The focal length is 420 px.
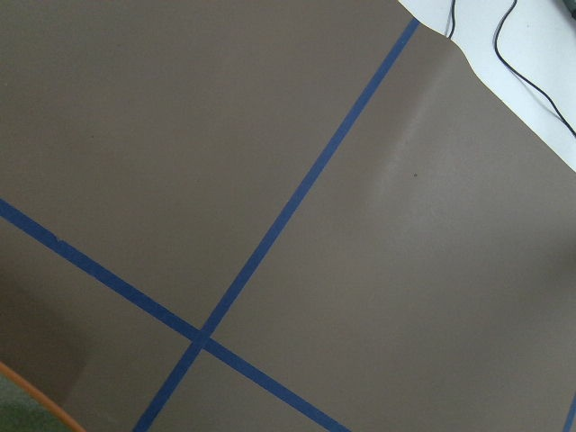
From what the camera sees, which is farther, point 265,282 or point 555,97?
point 555,97

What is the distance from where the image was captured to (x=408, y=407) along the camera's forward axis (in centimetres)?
39.4

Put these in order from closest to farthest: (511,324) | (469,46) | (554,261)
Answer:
1. (511,324)
2. (554,261)
3. (469,46)

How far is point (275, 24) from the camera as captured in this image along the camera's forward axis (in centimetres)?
39.8

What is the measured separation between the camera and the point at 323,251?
15.16 inches

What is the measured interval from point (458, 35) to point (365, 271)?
43.4cm

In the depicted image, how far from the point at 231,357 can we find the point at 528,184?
385mm

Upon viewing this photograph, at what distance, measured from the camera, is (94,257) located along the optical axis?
320 mm

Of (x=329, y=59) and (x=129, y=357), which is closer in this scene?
(x=129, y=357)

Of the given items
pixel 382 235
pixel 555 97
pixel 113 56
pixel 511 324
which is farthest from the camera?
pixel 555 97

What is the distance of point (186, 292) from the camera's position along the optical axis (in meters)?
0.340

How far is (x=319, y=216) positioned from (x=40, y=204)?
0.747 feet

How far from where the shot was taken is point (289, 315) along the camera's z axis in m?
0.367

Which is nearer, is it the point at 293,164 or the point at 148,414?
the point at 148,414

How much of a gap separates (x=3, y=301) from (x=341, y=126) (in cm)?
31.6

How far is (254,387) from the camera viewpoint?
1.143 feet

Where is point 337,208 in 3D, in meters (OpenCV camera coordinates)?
(0.047, -0.009, 0.396)

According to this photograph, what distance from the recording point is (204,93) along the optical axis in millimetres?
366

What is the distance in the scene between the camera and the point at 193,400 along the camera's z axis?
0.331m

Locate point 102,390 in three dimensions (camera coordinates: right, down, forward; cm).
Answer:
(-13.8, 12.8, 31.0)

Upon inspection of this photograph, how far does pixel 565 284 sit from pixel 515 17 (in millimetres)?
443

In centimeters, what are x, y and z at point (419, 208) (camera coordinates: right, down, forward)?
(13.5, -1.0, 42.7)

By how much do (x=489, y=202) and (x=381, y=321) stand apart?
0.187 m
